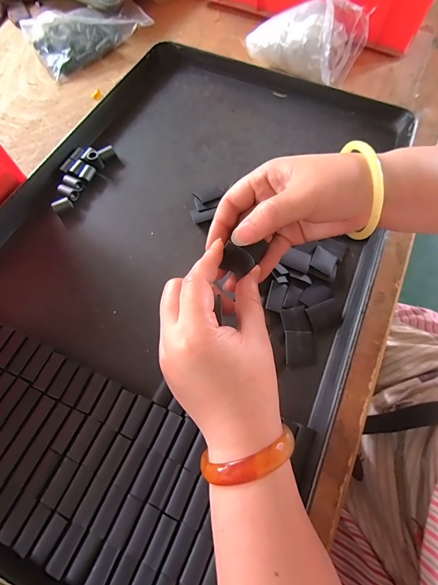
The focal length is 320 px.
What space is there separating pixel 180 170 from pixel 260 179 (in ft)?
0.65

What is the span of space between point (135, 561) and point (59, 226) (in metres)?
0.32

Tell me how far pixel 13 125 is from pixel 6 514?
454 mm

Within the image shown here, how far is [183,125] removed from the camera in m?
0.42

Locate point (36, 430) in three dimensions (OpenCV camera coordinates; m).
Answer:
(-0.149, 0.112, 0.275)

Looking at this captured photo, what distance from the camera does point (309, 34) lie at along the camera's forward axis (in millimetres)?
383

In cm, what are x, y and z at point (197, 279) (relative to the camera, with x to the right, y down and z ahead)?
(-1.3, -0.9, 20.0)

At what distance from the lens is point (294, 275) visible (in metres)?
0.32

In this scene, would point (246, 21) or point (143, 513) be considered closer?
point (143, 513)

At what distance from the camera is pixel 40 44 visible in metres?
0.47

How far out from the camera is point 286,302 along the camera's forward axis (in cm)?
31.7

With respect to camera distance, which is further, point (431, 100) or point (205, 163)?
point (431, 100)

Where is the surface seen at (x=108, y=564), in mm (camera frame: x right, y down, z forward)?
(-77, 191, 240)

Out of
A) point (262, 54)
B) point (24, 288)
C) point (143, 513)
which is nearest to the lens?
point (143, 513)

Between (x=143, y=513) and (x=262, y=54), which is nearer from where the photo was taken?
(x=143, y=513)

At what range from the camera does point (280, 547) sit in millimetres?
180

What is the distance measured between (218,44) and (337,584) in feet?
2.18

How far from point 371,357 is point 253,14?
58.2 centimetres

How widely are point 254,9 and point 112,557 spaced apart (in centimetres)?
73.1

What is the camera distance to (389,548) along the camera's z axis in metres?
0.32

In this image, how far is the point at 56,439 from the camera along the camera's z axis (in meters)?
0.27

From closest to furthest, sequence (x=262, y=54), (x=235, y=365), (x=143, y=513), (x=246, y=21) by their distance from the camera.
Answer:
(x=235, y=365)
(x=143, y=513)
(x=262, y=54)
(x=246, y=21)

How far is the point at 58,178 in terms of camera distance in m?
0.39
